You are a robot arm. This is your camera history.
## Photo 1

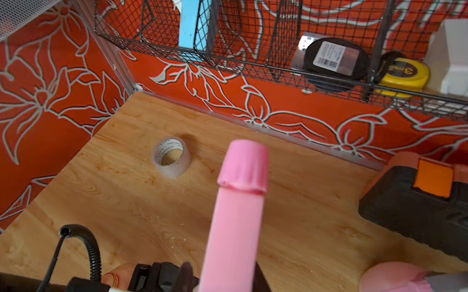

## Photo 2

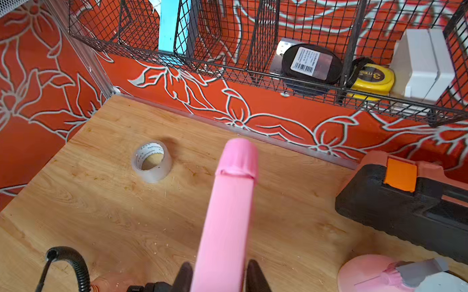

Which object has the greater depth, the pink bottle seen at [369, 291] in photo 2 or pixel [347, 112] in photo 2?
Pixel [347, 112] in photo 2.
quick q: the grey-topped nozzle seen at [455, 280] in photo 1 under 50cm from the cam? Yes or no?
Yes.
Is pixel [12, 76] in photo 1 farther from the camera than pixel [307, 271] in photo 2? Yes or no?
Yes.
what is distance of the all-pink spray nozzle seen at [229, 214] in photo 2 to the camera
~7.4cm.
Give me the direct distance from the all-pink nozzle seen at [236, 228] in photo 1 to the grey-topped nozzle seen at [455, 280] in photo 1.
~30.4cm.
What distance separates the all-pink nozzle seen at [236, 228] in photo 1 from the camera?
~7.1cm.
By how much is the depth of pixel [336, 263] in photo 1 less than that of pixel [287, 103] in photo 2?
10.3cm.
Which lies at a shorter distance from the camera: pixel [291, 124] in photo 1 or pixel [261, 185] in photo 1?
Pixel [261, 185] in photo 1.
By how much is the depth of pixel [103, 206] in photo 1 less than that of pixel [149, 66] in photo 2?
8.4cm.
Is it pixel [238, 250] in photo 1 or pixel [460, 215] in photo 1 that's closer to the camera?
Pixel [238, 250] in photo 1.
